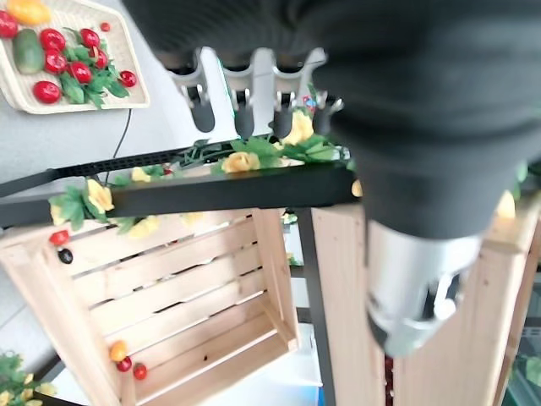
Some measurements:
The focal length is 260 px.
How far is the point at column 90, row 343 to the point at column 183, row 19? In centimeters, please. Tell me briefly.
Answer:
That's roughly 52.0cm.
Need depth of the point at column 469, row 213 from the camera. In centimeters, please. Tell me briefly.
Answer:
The depth is 6.3cm.
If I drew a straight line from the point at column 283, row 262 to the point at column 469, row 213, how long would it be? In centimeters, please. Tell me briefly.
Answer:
46.8cm or so.
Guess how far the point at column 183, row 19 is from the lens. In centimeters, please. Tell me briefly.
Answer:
7.4cm.
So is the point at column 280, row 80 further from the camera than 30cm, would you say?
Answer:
No
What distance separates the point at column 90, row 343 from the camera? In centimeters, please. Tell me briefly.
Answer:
Roughly 43.0cm from the viewpoint.
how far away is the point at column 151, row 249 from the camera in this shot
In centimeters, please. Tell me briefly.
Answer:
About 50.0cm.
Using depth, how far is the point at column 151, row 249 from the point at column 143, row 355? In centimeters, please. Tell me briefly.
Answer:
Roughly 22.8cm.
